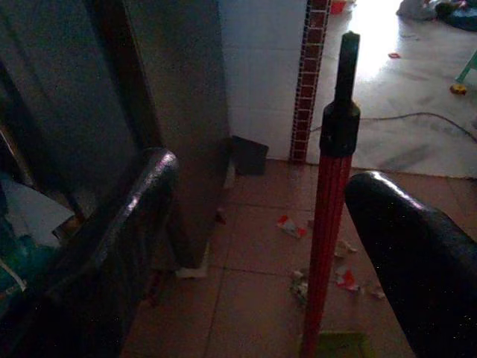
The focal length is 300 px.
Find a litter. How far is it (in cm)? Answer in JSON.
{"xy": [285, 223], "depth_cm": 109.2}
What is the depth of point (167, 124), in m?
0.59
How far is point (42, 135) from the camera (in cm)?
60.4
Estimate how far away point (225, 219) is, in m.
1.13
